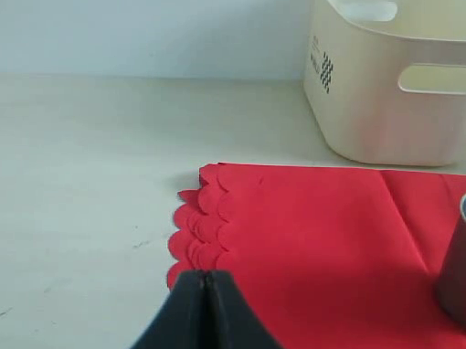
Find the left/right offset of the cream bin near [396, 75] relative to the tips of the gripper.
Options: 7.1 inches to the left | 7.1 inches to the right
7.1 inches to the right
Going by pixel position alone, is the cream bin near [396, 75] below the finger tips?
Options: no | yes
no
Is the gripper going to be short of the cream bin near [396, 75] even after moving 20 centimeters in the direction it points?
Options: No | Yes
Yes
